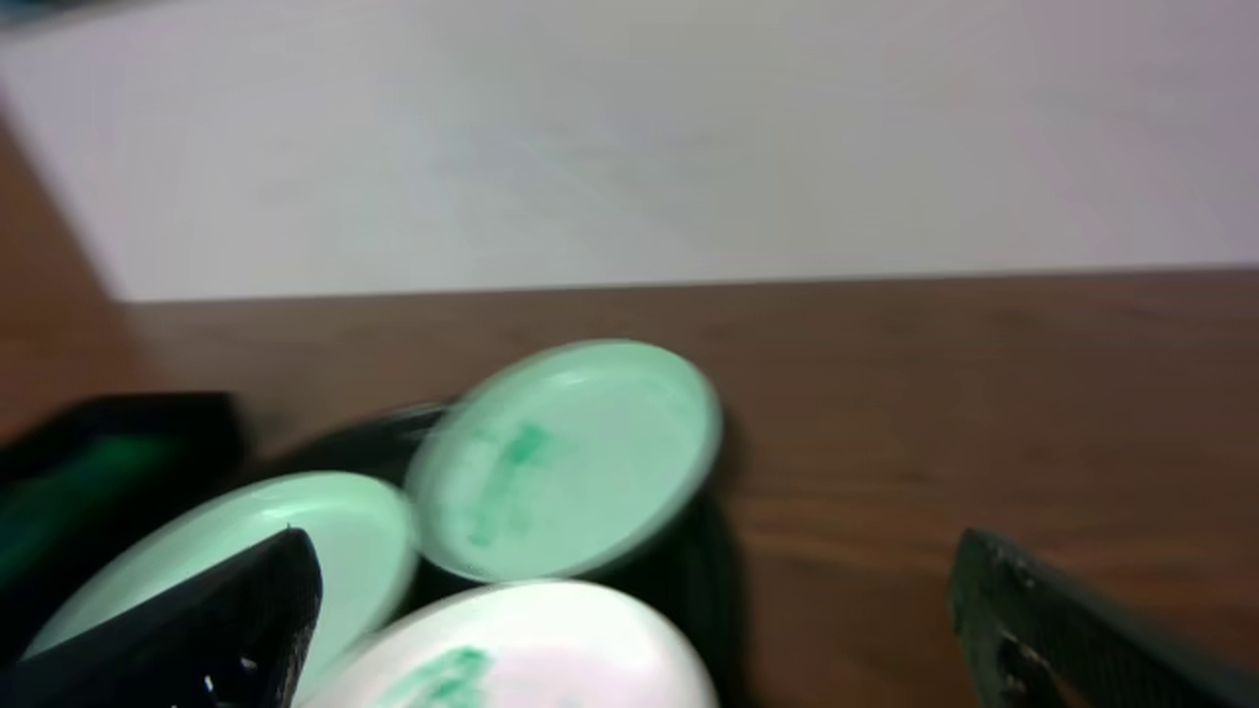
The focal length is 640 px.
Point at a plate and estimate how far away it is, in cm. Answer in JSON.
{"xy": [561, 465], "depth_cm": 37.9}
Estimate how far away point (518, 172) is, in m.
0.628
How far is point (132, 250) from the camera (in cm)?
87.3
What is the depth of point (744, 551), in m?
0.327
